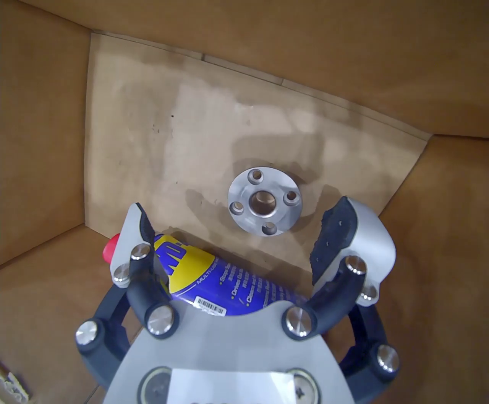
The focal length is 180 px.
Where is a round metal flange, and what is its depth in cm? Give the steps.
Position in the image: (264, 201)
Edge pixels: (228, 201), (301, 201)
Span in the image = 301 - 228 = 73 px
Actual span ≈ 5.5 cm
Distance from the camera = focal length × actual span / span in the image = 180 × 5.5 / 73 = 13.6 cm
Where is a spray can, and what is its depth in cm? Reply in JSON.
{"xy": [229, 279], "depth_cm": 15.1}
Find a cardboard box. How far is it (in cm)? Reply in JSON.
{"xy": [46, 114], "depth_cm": 14.6}
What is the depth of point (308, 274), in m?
0.17
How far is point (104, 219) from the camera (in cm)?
21.9
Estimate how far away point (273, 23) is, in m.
0.06
